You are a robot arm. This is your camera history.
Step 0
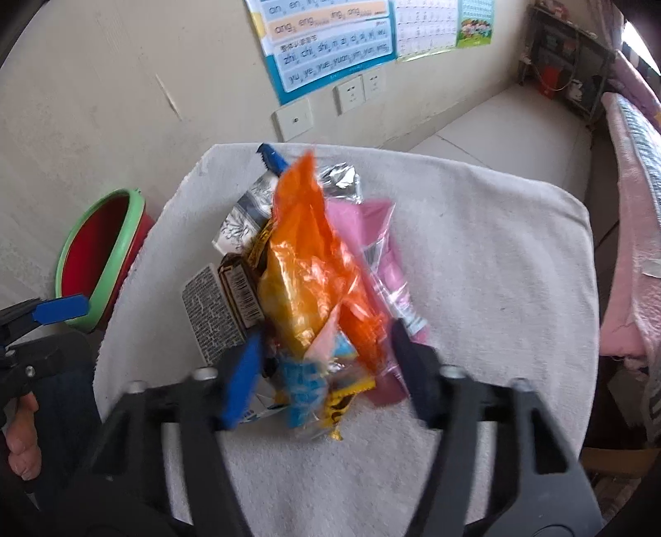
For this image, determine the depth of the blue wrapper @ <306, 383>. approximately 9.8 cm
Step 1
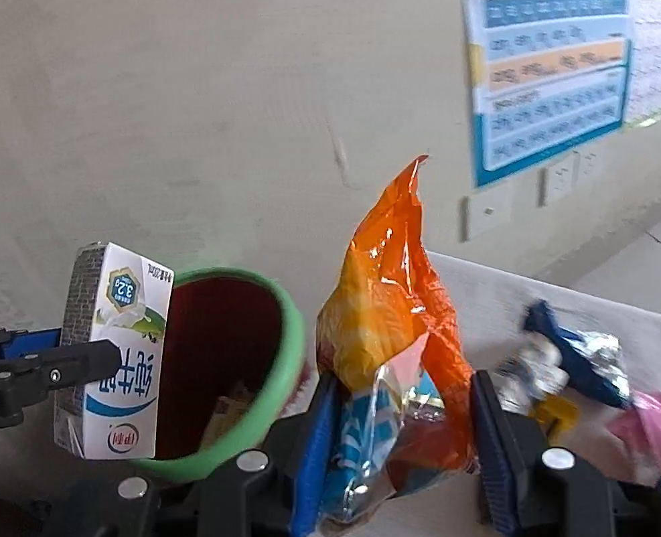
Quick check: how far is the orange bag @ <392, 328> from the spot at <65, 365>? approximately 15.0 cm
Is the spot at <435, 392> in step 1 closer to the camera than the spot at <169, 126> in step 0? yes
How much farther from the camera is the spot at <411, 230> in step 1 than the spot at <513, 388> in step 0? 7.6 cm
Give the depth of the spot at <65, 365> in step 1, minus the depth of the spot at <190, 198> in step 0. -13.4 cm
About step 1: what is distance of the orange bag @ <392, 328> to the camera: approximately 11.6 cm
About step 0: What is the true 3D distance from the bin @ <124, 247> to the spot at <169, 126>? approximately 25.5 cm
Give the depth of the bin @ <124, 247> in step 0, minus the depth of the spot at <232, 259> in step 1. -26.7 cm
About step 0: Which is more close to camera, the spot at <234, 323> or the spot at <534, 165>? the spot at <234, 323>
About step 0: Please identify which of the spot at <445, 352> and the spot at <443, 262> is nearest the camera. the spot at <445, 352>
